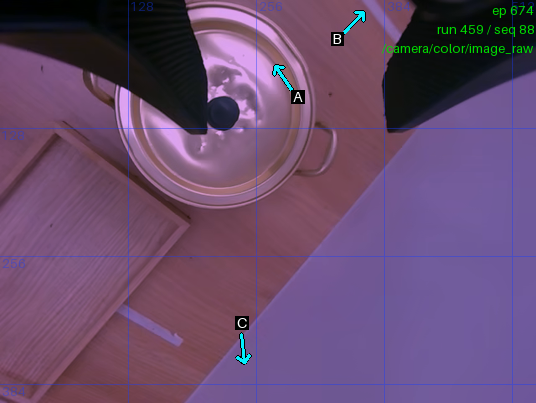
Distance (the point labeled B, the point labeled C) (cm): 42.3
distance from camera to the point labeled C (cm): 37.6
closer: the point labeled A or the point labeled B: point labeled A
